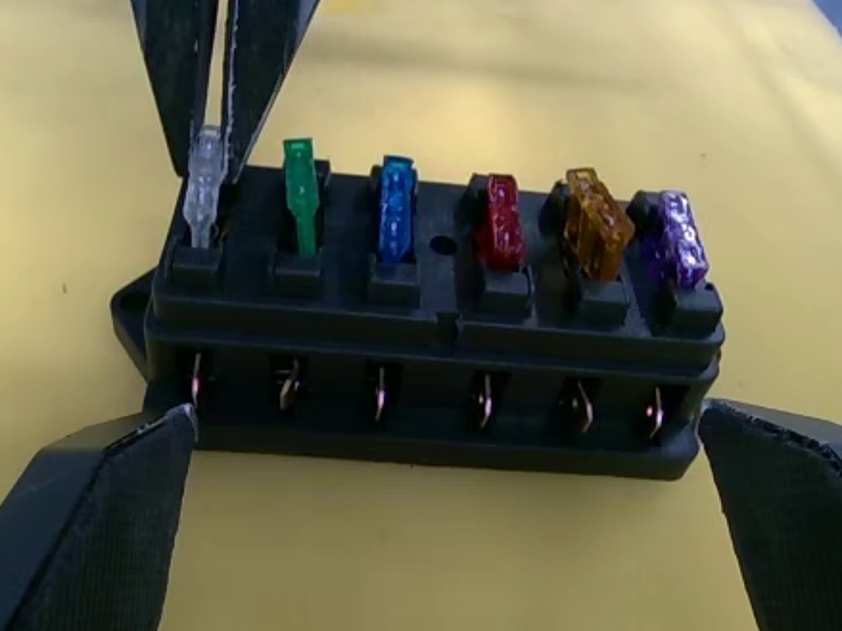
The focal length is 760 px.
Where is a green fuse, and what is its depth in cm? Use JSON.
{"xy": [300, 152], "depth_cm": 11.9}
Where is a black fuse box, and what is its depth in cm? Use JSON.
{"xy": [426, 359], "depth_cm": 12.0}
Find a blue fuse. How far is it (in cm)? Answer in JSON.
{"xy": [397, 200], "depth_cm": 12.3}
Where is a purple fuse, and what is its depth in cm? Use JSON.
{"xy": [683, 250], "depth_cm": 12.4}
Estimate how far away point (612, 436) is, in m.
0.130
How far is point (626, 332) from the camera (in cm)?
12.0
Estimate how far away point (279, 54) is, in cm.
11.3
